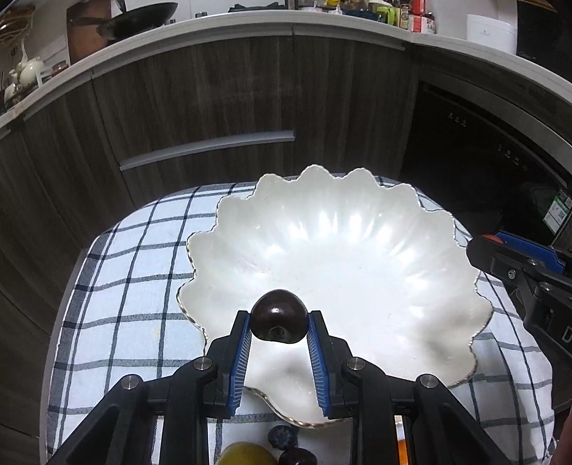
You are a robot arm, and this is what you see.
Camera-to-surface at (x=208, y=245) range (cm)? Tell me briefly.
Roughly 22.8 cm.

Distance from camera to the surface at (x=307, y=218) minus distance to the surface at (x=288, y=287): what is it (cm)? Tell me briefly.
About 5.4 cm.

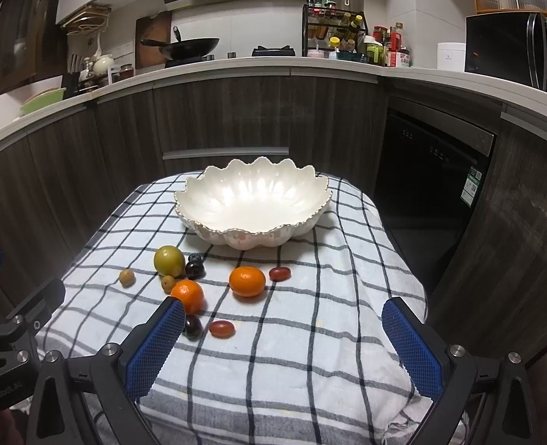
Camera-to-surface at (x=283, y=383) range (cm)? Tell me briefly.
Roughly 20.3 cm.

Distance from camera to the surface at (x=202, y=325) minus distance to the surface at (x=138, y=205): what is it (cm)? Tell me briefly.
About -23.7 cm.

